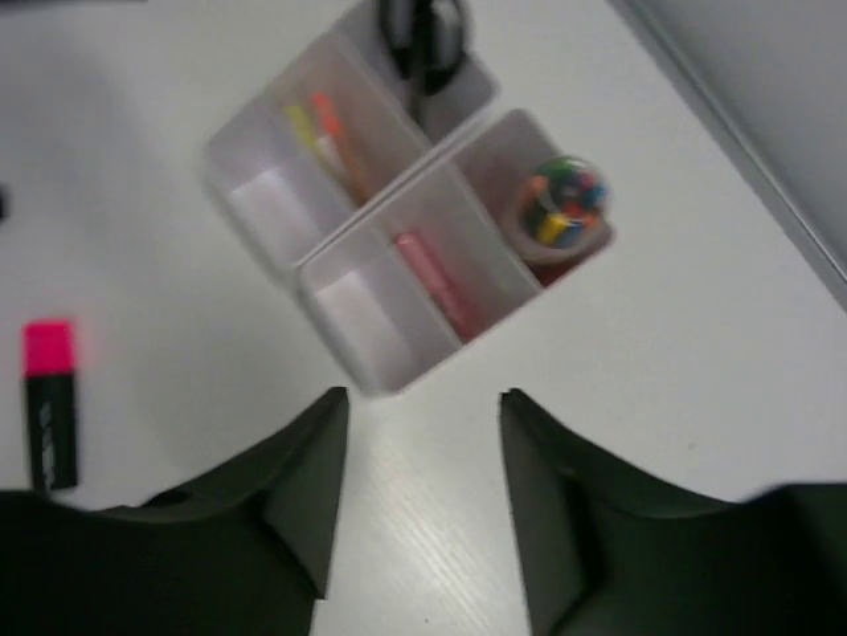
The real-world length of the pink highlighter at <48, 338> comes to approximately 10.3 cm.
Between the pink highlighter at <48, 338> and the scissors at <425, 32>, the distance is 29.4 cm.
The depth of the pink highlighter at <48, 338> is 32.1 cm.
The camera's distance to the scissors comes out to 29.0 cm.
